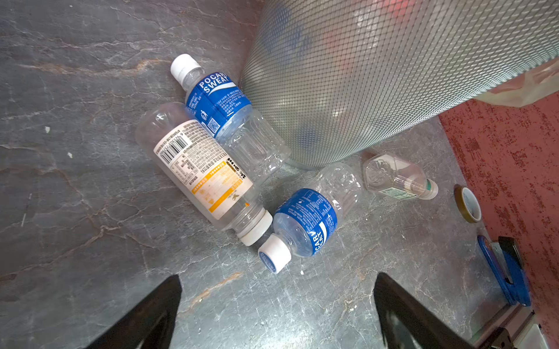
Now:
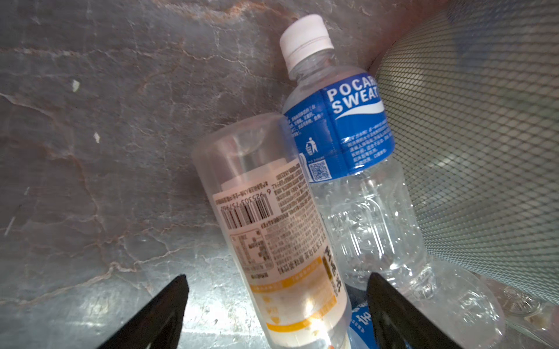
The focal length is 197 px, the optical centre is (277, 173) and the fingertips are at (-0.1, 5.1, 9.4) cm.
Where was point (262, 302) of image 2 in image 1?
[201, 196]
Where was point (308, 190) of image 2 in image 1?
[207, 133]
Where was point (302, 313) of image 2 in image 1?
[223, 189]
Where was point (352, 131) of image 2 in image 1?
[219, 98]
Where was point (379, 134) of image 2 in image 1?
[234, 96]
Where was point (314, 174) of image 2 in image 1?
[212, 129]
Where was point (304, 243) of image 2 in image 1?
[211, 155]
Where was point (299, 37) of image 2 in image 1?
[178, 66]
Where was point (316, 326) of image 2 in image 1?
[233, 194]
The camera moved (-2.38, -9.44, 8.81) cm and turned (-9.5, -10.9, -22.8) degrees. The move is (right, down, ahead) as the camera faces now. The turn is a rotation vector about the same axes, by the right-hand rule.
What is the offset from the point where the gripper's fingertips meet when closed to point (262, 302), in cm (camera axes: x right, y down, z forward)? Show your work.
Same point in image 1: (201, 196)
Lens distortion: small
With the camera's turn undone = (201, 196) rotated by (9.5, 10.9, 22.8) degrees = (244, 141)
Shift in y = 141 - 302 = -161 px
Pixels from centre = 141 - 173 = -32 px
Depth = (focal length * move down - pixels from centre * move ahead) / shift = (197 * (-9.44) - (-32) * 8.81) / (-161) = (-1859.68 - (-281.92)) / (-161) = -1577.76 / (-161) = 9.8 cm
Right of the camera: about -0.7 cm
Down from the camera: about 6.1 cm
From the fingertips = (right, down, depth) - fingertips = (-0.7, 6.1, 9.8) - (-0.1, 5.1, 9.4) = (-0.6, 1.0, 0.4) cm
Would the fingertips close on that exact spot? maybe
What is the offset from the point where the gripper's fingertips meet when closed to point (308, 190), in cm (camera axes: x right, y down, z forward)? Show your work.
Same point in image 1: (207, 133)
Lens distortion: small
With the camera's turn undone = (207, 133) rotated by (9.5, 10.9, 22.8) degrees = (271, 83)
Shift in y = 83 - 190 = -107 px
Pixels from centre = 83 - 173 = -90 px
Depth = (focal length * move down - pixels from centre * move ahead) / shift = (197 * (-9.44) - (-90) * 8.81) / (-107) = (-1859.68 - (-792.9)) / (-107) = -1066.78 / (-107) = 10.0 cm
Right of the camera = (x - centre x) * depth / focal length = (308 - 277) * 10.0 / 197 = 1.6 cm
Down from the camera = (y - centre y) * depth / focal length = (190 - 173) * 10.0 / 197 = 0.9 cm
From the fingertips = (right, down, depth) - fingertips = (1.6, 0.9, 10.0) - (-0.1, 5.1, 9.4) = (1.7, -4.2, 0.6) cm
Would the fingertips close on that exact spot? no
